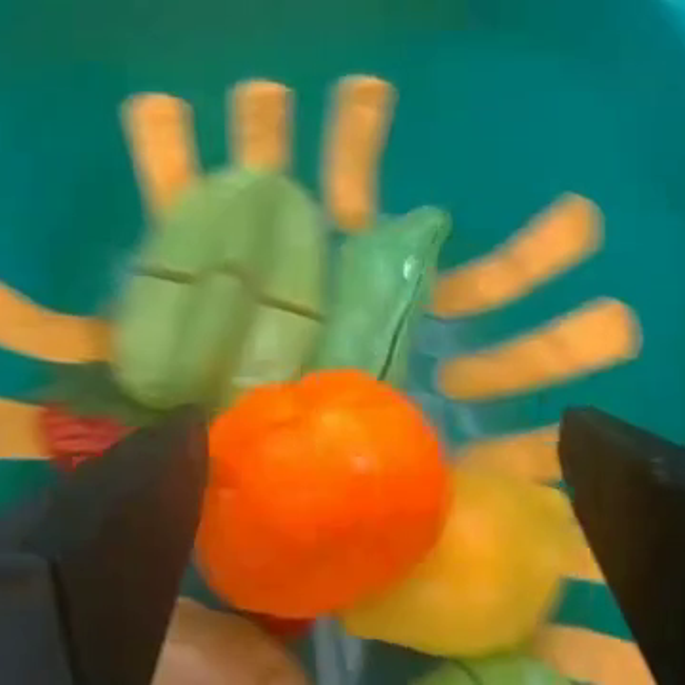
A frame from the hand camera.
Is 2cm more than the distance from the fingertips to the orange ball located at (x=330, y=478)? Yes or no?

Yes.

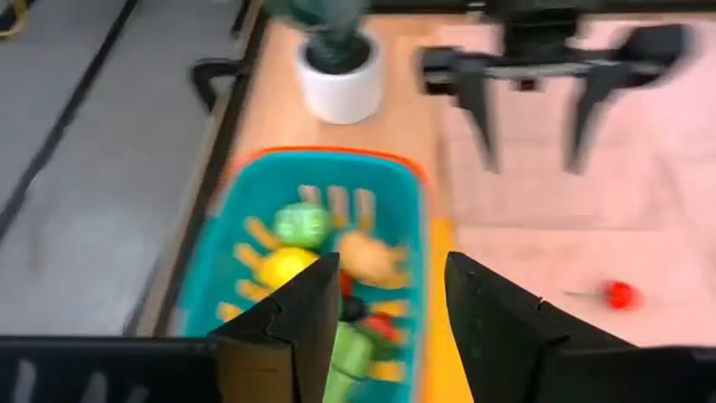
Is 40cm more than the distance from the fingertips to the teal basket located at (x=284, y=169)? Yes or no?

Yes.

